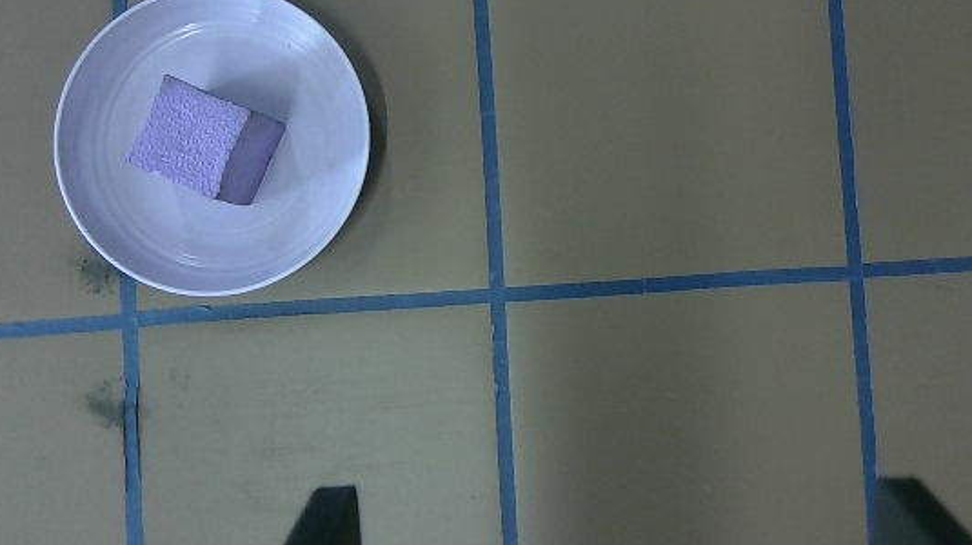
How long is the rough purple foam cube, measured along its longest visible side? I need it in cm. About 7.7 cm
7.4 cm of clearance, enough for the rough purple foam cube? Yes
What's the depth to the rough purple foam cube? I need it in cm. About 48.3 cm
